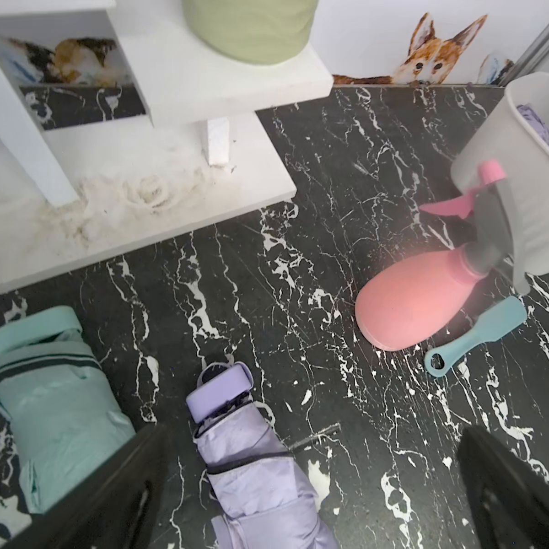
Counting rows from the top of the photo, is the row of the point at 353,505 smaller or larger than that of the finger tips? The row number is larger for the point at 353,505.
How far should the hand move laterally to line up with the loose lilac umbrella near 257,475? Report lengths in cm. 4.4 cm to the left, more or less.
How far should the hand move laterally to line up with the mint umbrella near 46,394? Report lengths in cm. 18.9 cm to the left, more or less.
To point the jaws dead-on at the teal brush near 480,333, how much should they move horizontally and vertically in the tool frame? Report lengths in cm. You'd move 20.5 cm to the right and 15.2 cm down.
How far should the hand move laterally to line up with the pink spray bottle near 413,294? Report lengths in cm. 8.7 cm to the right, more or less.
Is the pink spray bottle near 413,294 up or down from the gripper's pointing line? It's down in the gripper's frame.
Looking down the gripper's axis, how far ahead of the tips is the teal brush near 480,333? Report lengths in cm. 24.4 cm or so.
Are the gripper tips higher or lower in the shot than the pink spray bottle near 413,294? In the shot, the gripper tips appear lower than the pink spray bottle near 413,294.
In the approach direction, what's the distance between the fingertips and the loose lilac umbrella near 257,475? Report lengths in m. Around 0.077 m forward.
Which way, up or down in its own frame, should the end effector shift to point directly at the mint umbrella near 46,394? You'd move down.
